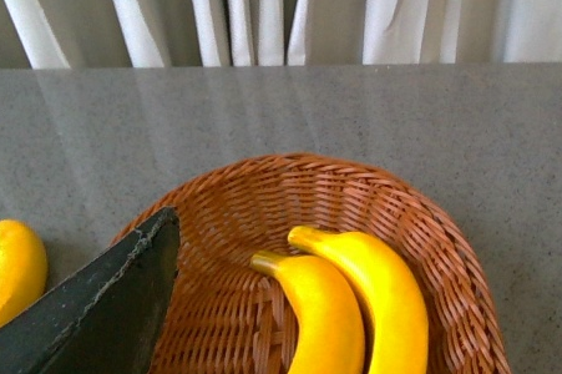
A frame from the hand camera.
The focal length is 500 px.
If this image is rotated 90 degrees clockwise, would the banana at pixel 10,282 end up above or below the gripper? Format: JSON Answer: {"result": "above"}
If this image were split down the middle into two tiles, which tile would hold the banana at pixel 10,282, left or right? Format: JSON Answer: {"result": "left"}
